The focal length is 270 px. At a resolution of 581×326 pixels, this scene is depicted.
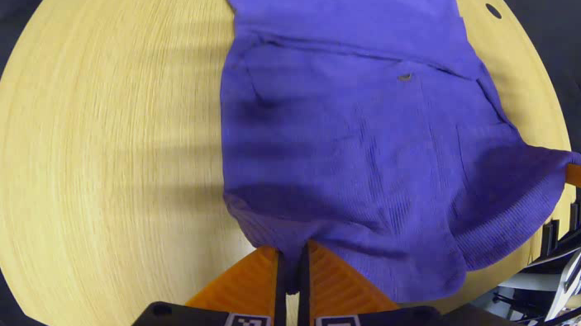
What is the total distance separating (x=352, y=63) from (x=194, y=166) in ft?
0.748

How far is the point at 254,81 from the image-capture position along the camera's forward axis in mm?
274

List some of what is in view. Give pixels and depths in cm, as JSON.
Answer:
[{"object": "pale round wooden table", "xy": [92, 152], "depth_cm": 23.3}]

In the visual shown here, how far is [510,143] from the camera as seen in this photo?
30.4cm

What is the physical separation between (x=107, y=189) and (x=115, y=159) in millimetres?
38

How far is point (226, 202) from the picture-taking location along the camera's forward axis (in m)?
0.248

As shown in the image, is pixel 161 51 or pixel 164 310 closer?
pixel 164 310

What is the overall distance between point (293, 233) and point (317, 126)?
0.501 feet

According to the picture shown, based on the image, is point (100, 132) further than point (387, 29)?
No

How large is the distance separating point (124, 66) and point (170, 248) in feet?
0.789

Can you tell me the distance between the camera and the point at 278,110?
0.903 ft

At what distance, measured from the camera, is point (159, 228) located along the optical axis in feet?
0.783

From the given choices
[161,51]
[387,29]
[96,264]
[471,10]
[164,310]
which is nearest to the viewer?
[164,310]

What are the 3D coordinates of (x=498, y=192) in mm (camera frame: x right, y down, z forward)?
(278, 53, 272)

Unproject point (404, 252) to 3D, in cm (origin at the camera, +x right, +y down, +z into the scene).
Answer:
(12.5, 11.6, 25.9)

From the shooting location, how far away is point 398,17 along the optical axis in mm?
322

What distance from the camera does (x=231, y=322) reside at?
0.070 m

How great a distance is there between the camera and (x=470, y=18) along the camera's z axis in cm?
37.9
